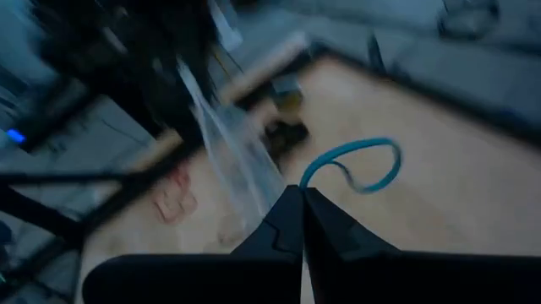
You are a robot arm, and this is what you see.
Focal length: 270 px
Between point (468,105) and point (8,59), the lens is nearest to point (468,105).
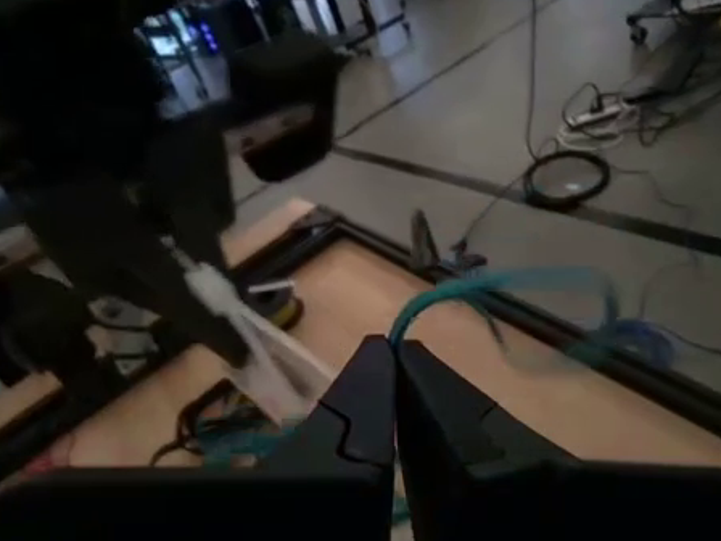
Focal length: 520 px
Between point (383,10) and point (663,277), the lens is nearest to point (663,277).
